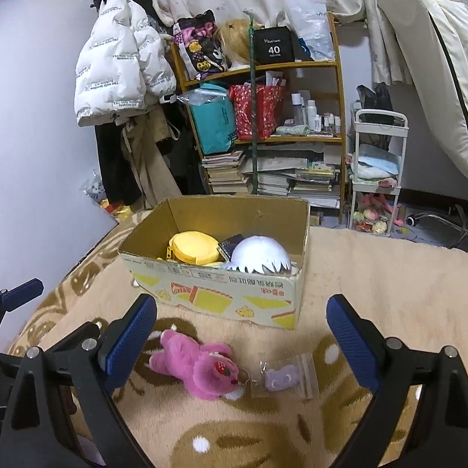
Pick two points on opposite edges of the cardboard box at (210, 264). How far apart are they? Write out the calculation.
Real size ≈ 18.0 cm
Edges: (204, 313), (221, 195)
Apparent size = √((221 - 204)² + (313 - 195)²) = 119 px
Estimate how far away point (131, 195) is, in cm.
107.2
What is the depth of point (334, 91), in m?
0.883
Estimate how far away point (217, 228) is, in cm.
39.0
